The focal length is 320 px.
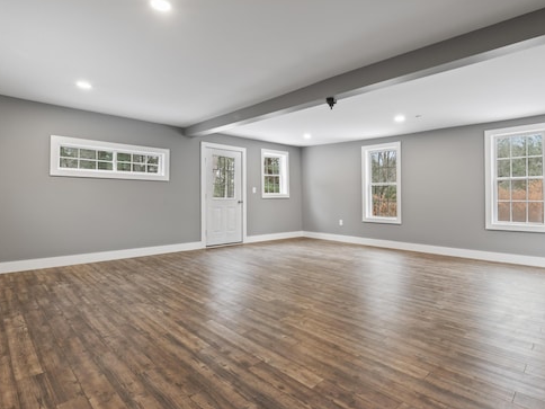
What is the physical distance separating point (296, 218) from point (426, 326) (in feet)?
20.1

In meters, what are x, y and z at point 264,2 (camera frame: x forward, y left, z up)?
(2.32, 0.06, 1.49)

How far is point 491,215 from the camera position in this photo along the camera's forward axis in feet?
17.6

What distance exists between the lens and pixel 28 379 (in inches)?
76.9

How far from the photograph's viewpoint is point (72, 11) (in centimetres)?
251

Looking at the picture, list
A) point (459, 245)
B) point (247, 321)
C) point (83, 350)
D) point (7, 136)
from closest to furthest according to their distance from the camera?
point (83, 350)
point (247, 321)
point (7, 136)
point (459, 245)

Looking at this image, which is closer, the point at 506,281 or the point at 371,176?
the point at 506,281

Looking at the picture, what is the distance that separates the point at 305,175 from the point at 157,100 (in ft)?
15.5

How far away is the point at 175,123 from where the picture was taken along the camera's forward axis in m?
6.09

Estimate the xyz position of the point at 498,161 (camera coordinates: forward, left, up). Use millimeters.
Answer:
(5362, -4010, 760)

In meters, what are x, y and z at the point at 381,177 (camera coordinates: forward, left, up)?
(7.10, -2.51, 0.62)

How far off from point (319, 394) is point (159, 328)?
150cm

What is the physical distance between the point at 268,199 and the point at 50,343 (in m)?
5.88

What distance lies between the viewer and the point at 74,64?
3.50 metres

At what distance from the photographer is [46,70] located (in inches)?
145

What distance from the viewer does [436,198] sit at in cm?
607

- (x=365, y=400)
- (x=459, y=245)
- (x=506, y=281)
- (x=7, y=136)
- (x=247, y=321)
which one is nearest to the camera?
(x=365, y=400)

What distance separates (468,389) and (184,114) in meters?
5.18

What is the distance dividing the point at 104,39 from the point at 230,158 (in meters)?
4.40

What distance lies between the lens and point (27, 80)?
4.01 meters

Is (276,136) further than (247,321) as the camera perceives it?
Yes

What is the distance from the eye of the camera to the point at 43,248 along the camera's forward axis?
4941mm

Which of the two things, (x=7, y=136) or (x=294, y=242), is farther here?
(x=294, y=242)
